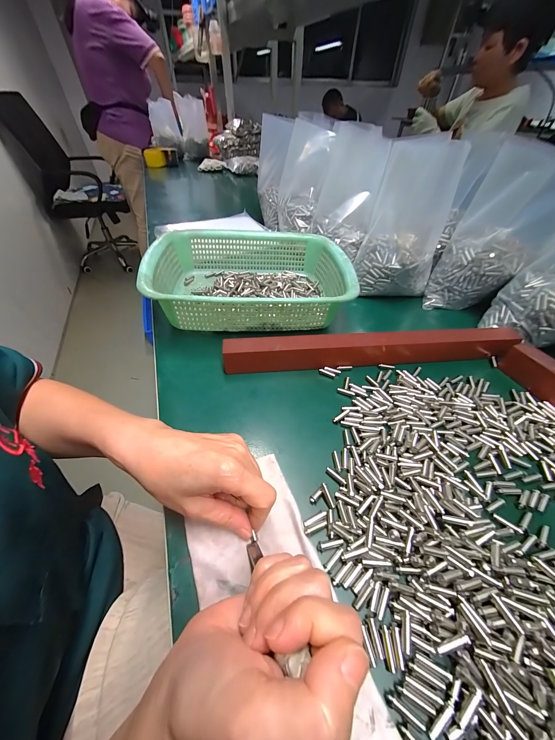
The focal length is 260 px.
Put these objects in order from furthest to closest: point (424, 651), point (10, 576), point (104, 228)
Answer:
point (104, 228) → point (424, 651) → point (10, 576)

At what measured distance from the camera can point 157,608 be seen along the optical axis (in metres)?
0.234

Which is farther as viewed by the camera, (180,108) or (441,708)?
(180,108)

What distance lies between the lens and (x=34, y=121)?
1.534m

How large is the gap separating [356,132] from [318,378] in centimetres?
42.3

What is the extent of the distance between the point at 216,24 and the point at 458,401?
143.8 cm

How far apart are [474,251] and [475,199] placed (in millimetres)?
93

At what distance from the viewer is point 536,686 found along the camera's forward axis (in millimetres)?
145

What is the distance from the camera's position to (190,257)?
467 mm

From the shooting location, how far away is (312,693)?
0.090 m

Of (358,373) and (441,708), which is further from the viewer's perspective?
(358,373)

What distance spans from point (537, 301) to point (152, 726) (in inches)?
20.52

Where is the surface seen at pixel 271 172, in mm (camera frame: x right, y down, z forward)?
(-18, -551, 721)

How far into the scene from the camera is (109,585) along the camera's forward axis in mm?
293

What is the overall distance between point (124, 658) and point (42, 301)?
2.279 metres

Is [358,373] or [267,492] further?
[358,373]

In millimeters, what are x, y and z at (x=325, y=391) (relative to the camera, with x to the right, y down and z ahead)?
(59, 27, 320)

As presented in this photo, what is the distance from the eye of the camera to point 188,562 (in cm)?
19.7

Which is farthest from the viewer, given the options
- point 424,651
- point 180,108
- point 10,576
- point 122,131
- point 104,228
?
point 104,228

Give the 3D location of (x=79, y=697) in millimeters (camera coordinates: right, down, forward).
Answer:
(-160, 264, 209)

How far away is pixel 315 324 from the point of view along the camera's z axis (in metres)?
0.385

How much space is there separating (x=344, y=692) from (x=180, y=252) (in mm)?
518

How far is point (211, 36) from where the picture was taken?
0.966 m
